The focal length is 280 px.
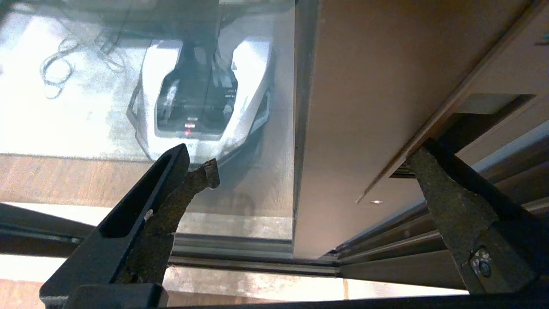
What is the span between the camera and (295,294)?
3.451ft

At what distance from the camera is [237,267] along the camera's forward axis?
1.081 meters

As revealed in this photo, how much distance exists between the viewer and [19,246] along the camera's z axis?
827 millimetres

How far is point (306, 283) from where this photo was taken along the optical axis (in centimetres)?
106.2
